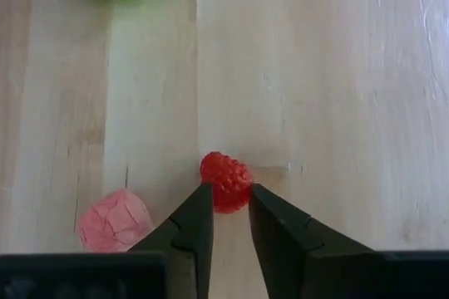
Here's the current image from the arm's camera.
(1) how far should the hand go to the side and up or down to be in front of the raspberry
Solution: 5mm to the left, 8mm up
